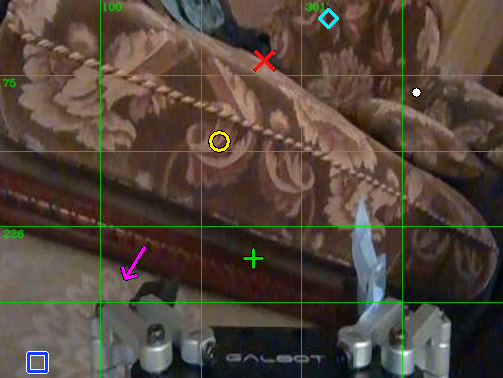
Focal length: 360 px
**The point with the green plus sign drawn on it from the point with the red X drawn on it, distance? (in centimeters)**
60.9

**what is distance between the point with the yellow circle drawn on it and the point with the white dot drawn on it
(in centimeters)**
118.7

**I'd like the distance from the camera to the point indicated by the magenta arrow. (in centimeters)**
91.3

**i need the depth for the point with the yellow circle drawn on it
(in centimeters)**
69.8

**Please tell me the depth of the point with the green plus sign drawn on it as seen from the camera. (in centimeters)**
93.4

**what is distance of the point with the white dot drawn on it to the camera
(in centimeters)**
156.2

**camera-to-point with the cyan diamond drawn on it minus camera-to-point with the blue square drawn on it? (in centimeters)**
67.4

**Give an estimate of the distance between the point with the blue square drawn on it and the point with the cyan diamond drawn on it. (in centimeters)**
120.0

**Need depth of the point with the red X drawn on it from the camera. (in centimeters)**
130.3

